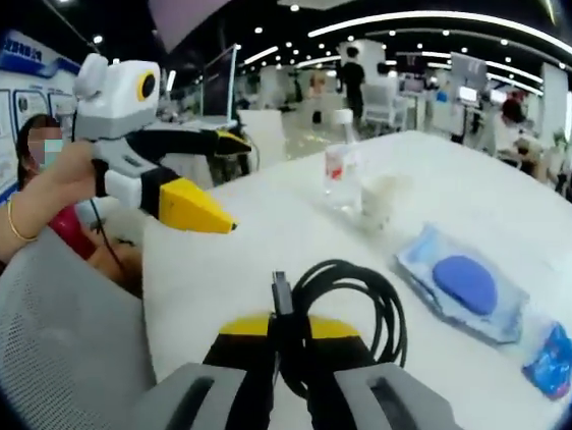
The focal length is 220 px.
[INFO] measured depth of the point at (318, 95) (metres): 4.24
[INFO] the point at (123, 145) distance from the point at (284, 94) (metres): 5.08
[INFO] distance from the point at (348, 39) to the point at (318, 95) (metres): 1.58
